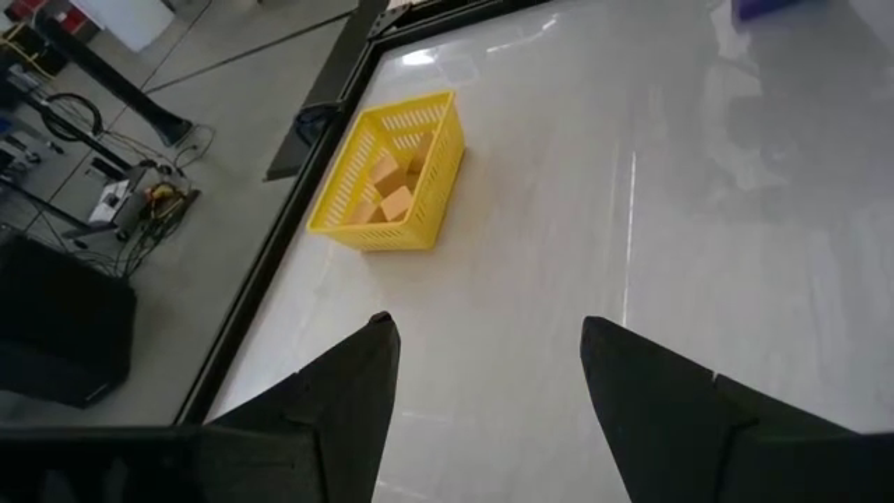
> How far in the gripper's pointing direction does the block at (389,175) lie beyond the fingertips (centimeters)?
34.1
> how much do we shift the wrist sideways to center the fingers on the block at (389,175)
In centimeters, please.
left 7.1
